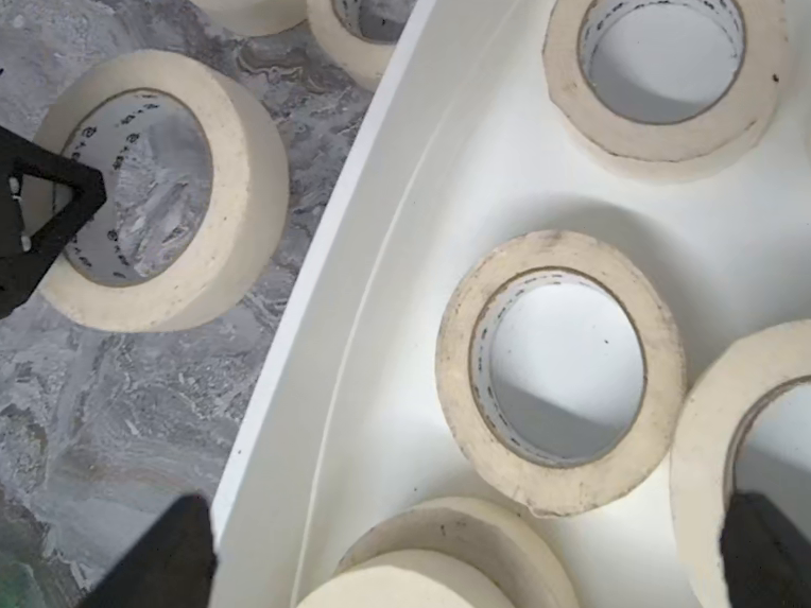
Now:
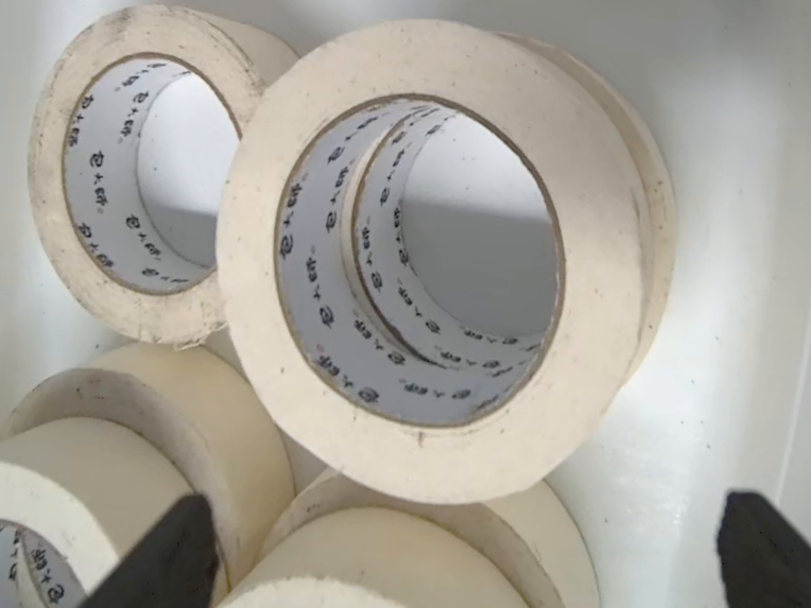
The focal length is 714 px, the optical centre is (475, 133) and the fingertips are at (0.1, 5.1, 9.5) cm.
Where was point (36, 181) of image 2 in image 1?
[445, 340]
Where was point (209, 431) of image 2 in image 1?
[560, 600]
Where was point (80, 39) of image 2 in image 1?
[512, 241]
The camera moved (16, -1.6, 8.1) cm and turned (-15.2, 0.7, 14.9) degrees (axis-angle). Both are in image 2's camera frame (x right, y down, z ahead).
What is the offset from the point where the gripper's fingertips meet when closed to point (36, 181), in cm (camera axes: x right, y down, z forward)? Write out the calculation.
Same point in image 1: (445, 340)
Lens distortion: small
Corrected for the turn = (445, 340) rotated by (15.2, -0.7, -14.9) degrees = (466, 149)
Shift in x = 466 - 36 = 430 px
Pixels from centre = 466 - 475 = -9 px
Depth = (focal length * move right - pixels from centre * move ahead) / shift = (714 * 16 - (-9) * 8.1) / 430 = (11424 - (-72.9)) / 430 = 11496.9 / 430 = 26.7 cm
Right of the camera = (x - centre x) * depth / focal length = (36 - 475) * 26.7 / 714 = -16.4 cm
Down from the camera = (y - centre y) * depth / focal length = (181 - 133) * 26.7 / 714 = 1.8 cm
Offset = (right, down, depth) - fingertips = (-16.4, 1.8, 26.7) - (0.1, 5.1, 9.5) = (-16.5, -3.3, 17.2) cm
Between the fingers? no
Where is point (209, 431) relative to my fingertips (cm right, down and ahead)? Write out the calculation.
Same point in image 1: (560, 600)
Lens distortion: small
Corrected for the turn = (560, 600) rotated by (15.2, -0.7, -14.9) degrees = (623, 335)
Shift in x = 623 - 209 = 414 px
Pixels from centre = 623 - 475 = 148 px
Depth = (focal length * move right - pixels from centre * move ahead) / shift = (714 * 16 - 148 * 8.1) / 414 = (11424 - 1198.8) / 414 = 10225.2 / 414 = 24.7 cm
Right of the camera ≈ -9.1 cm
Down from the camera ≈ 9.6 cm
Offset = (right, down, depth) - fingertips = (-9.1, 9.6, 24.7) - (0.1, 5.1, 9.5) = (-9.2, 4.5, 15.2) cm
Between the fingers? no
